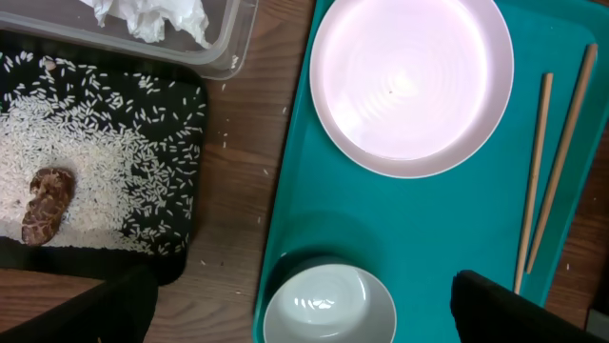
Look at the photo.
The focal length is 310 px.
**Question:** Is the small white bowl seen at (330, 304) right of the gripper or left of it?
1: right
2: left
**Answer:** 1: right

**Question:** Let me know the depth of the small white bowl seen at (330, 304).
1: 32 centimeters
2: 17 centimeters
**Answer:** 1: 32 centimeters

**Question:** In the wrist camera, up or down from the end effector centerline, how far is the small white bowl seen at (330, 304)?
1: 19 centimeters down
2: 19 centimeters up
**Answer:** 1: 19 centimeters down

